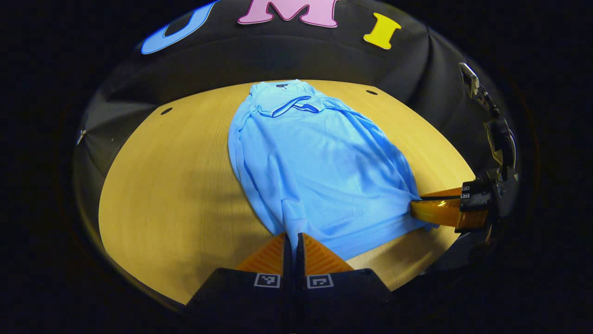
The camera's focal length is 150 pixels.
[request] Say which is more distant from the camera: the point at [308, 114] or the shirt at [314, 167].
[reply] the point at [308, 114]
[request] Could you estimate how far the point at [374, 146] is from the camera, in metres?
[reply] 0.244 metres
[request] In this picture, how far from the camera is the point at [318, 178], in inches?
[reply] 7.9 inches
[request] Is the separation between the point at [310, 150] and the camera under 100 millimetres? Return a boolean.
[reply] false
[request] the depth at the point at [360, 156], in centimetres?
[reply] 23.1 centimetres
